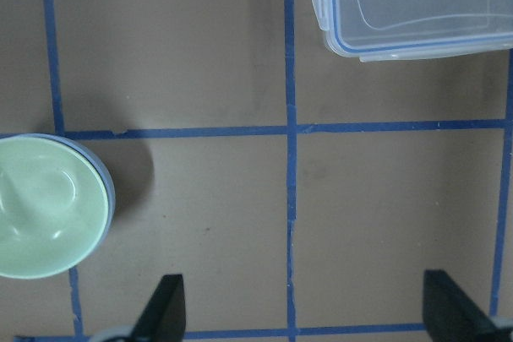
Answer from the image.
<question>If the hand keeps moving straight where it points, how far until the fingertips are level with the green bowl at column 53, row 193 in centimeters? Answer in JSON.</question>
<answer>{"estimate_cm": 25.5}</answer>
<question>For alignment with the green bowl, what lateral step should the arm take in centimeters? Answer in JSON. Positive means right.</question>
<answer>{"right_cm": -24.6}</answer>
